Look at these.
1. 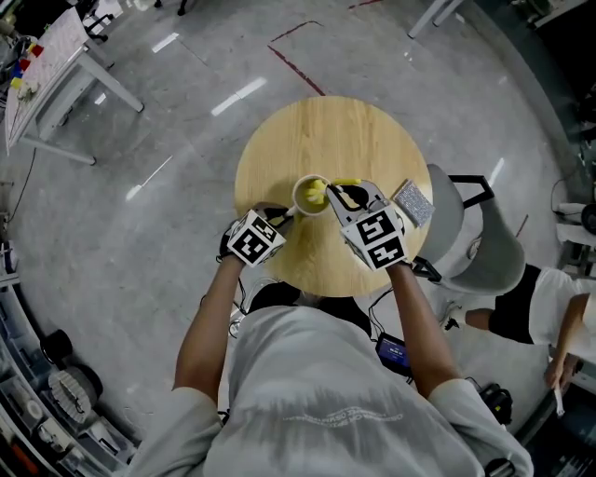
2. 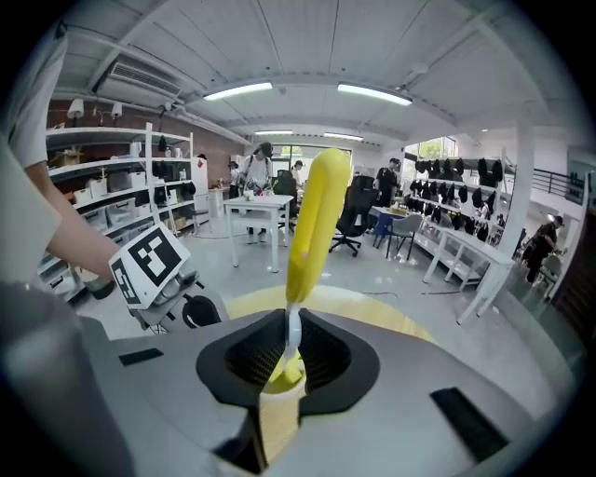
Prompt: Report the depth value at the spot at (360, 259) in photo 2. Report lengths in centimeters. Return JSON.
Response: {"value_cm": 201}

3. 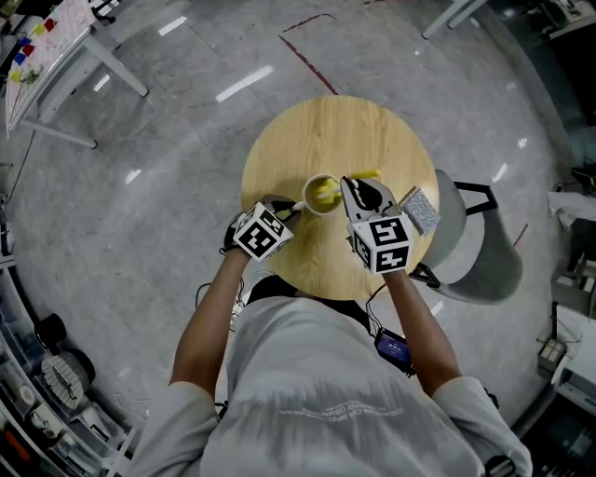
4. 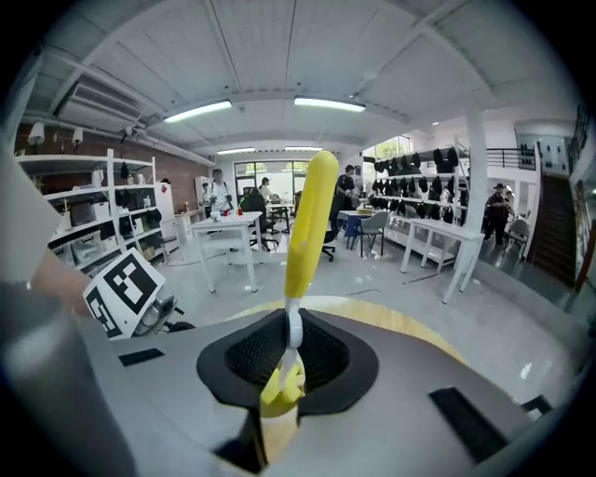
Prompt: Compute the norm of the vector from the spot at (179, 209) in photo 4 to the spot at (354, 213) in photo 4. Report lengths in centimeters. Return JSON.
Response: {"value_cm": 461}

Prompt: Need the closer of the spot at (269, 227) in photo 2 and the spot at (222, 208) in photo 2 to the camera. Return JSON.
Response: {"value": "spot at (269, 227) in photo 2"}

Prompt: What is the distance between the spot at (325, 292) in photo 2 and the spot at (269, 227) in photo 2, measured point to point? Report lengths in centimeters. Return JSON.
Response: {"value_cm": 113}

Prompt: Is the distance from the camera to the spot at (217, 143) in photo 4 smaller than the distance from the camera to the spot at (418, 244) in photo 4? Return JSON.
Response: {"value": false}

